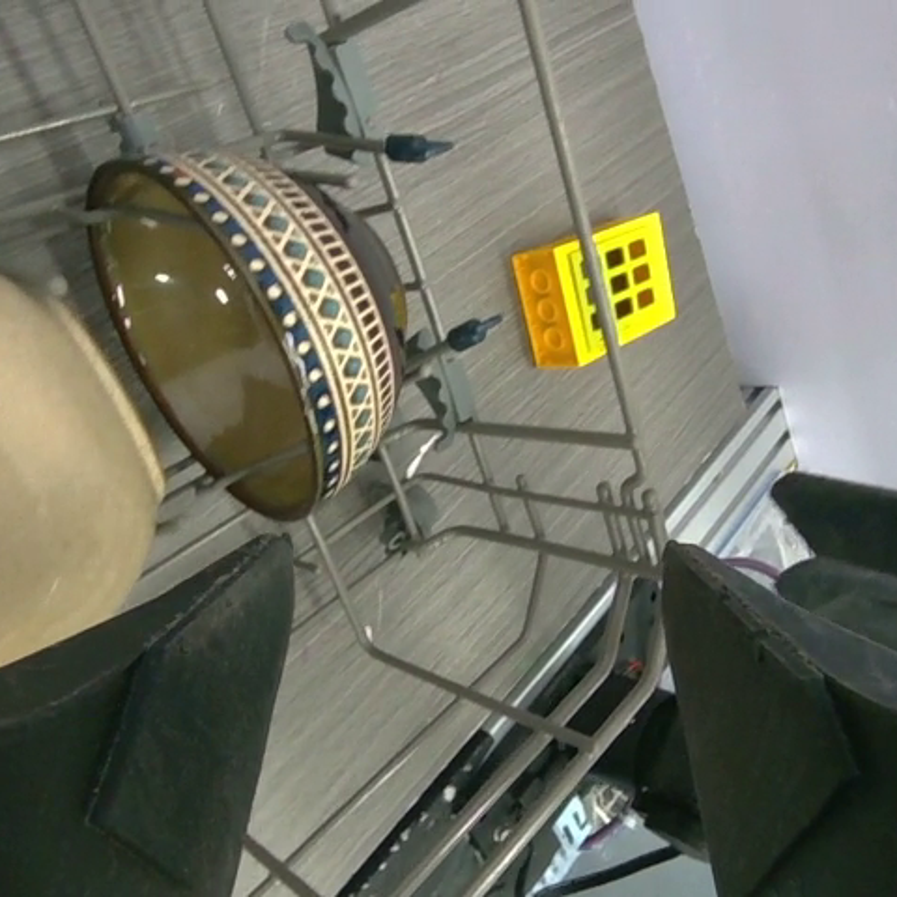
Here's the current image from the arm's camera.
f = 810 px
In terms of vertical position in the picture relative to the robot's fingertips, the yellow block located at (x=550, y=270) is further up.
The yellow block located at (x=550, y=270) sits 16.5 in from the camera.
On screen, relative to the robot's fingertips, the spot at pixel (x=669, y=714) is lower.
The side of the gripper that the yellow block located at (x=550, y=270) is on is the right.
